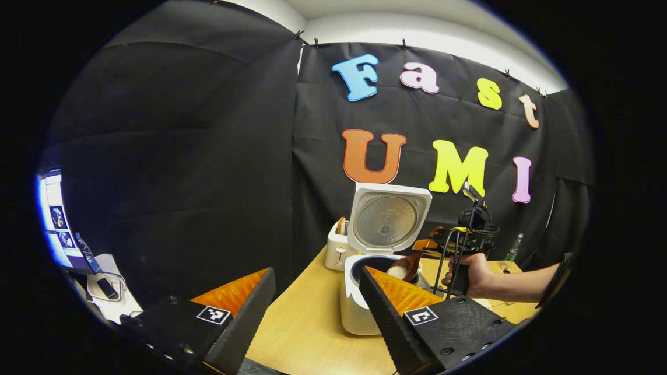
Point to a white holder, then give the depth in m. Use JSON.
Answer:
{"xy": [337, 248], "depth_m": 0.609}

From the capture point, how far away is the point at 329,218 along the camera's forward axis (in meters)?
0.930

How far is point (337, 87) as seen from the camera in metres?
0.864

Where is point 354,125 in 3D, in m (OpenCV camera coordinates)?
(0.108, -0.353, 0.878)

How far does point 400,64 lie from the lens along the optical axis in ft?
2.520

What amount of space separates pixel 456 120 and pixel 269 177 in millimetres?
977

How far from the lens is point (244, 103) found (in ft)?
1.929

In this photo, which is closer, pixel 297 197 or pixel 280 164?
pixel 280 164

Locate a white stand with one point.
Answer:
(106, 287)

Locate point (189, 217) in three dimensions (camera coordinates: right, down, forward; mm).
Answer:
(-471, 112, 468)

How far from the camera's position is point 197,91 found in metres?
0.410

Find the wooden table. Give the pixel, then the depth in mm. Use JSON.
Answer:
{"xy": [308, 327], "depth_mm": 322}

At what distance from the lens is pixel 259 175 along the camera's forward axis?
0.720 metres

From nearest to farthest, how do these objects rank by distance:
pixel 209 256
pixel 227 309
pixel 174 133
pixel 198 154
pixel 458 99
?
pixel 227 309 < pixel 174 133 < pixel 198 154 < pixel 209 256 < pixel 458 99

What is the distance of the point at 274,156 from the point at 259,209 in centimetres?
27.2

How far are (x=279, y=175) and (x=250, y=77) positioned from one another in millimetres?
518

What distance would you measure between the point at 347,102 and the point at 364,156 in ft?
1.095

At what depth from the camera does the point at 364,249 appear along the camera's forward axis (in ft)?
1.750

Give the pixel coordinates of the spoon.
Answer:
[404, 267]

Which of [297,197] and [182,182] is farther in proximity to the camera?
[297,197]

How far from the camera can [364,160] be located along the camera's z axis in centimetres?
88.7

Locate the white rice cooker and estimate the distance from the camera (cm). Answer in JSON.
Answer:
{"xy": [356, 312], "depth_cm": 28.1}
